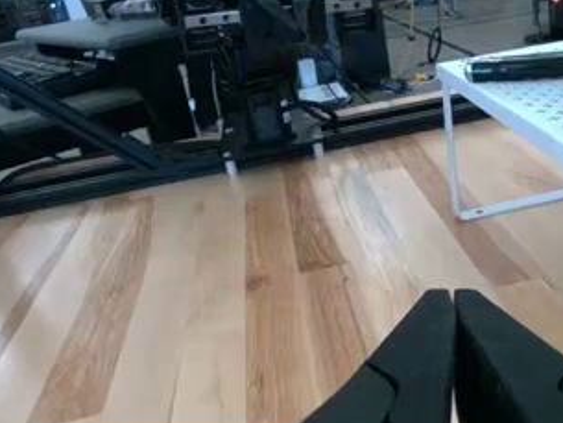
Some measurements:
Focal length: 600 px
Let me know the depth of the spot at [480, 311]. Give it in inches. 3.5 inches
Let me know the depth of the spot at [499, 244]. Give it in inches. 18.0 inches
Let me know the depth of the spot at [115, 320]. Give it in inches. 19.2 inches
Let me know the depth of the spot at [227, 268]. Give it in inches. 20.7 inches
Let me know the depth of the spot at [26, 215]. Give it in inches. 29.7 inches
